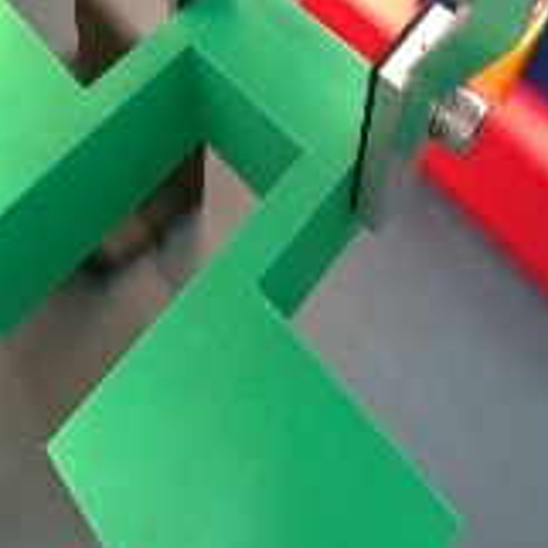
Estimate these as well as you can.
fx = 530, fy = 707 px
**Question:** Guess how far the spot at [512, 328] is from the lens.
**Answer:** Relative to the camera, the spot at [512, 328] sits at a depth of 28.8 centimetres.

**Question:** depth of the bright green plastic block at [90, 188]
**Answer:** Along the camera's viewing axis, the bright green plastic block at [90, 188] is 14.5 centimetres out.

**Question:** What distance is the spot at [437, 542] from the camera at?
**Answer:** The range from the camera to the spot at [437, 542] is 9.7 centimetres.

**Question:** Measured from the camera, is the spot at [502, 256] farther than the spot at [35, 430]? True or false?
**Answer:** True.

**Question:** how far the spot at [437, 542] from the spot at [165, 45]
**Answer:** The 3D distance between the spot at [437, 542] and the spot at [165, 45] comes to 11.4 centimetres.

**Question:** From where this photo was taken, how far away is the spot at [165, 45]?
**Answer:** From where the picture was taken, the spot at [165, 45] is about 14.6 centimetres away.

